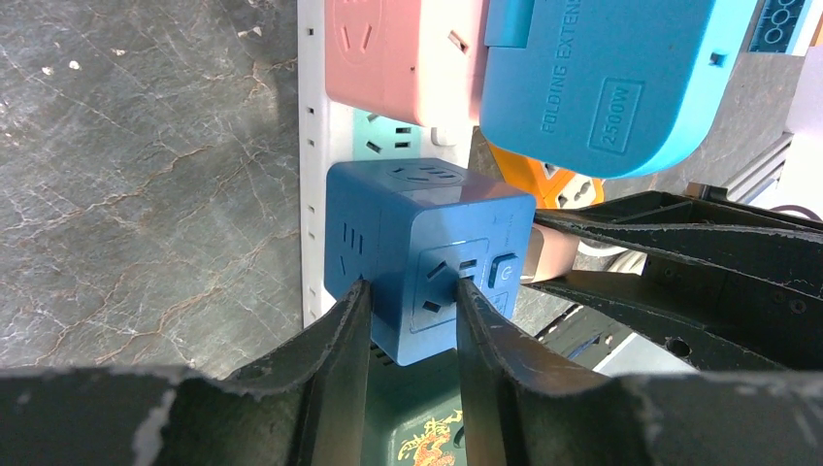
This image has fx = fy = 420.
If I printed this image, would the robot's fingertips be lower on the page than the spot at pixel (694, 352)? Nope.
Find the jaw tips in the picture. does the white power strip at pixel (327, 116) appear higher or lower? The white power strip at pixel (327, 116) is higher in the picture.
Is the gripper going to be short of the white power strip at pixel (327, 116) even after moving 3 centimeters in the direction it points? yep
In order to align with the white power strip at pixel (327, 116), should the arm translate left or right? Left, judging by the image.
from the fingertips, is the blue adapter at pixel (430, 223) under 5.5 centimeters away yep
